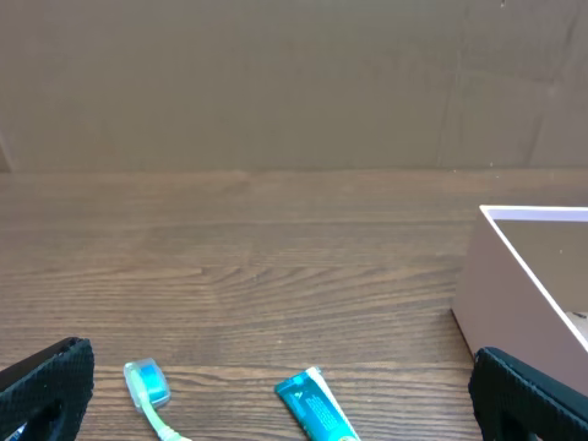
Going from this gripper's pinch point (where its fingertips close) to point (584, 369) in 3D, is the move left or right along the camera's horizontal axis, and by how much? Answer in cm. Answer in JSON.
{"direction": "right", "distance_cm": 13.7}

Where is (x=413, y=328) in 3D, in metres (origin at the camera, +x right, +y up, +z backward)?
(0.099, -0.090, -0.332)

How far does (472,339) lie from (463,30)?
408mm

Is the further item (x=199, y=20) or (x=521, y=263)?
(x=199, y=20)

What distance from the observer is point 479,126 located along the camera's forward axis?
23.19 inches

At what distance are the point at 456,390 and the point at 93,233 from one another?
15.86 inches

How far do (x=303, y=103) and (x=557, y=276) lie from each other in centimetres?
37.3

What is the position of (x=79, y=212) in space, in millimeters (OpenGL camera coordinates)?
(-276, 10, -499)

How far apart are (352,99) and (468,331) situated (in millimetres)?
361

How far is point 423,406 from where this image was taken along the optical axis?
0.271m

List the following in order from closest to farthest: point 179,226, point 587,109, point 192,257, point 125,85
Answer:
point 192,257, point 179,226, point 125,85, point 587,109

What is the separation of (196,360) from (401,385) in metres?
0.152

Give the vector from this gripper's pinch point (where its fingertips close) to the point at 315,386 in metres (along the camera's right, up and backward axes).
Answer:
(0.019, -0.079, -0.176)

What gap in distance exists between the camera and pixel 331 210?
19.97 inches

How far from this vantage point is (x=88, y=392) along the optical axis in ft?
0.308

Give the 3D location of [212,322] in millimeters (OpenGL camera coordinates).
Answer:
(-69, -87, -334)

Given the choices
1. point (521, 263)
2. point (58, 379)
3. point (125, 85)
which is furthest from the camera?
point (125, 85)

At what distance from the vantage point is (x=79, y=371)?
0.290 ft

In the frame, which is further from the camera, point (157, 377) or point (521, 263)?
point (157, 377)

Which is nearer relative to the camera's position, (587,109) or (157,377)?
(157,377)

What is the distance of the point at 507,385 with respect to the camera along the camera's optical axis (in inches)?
3.25

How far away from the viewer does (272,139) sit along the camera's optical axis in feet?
1.927

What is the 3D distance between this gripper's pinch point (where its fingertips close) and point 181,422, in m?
0.202

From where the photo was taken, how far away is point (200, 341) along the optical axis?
317 mm

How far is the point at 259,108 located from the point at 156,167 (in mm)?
184

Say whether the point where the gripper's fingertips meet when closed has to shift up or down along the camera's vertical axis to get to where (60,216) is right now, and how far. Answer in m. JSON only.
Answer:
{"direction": "up", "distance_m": 0.039}

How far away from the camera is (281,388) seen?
0.905 ft
